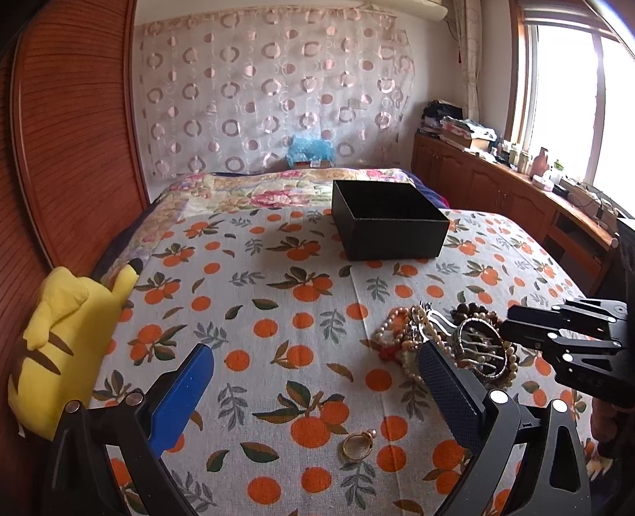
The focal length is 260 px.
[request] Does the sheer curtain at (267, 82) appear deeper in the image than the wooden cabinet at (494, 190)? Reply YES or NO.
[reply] YES.
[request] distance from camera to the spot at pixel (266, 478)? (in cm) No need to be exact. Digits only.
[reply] 11
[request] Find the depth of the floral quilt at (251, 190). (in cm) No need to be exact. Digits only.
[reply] 124
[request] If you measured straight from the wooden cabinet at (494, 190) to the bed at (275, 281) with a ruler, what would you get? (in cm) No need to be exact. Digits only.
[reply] 163
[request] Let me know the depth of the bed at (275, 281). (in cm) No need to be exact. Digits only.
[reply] 27
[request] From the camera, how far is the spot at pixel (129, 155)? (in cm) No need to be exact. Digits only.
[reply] 89
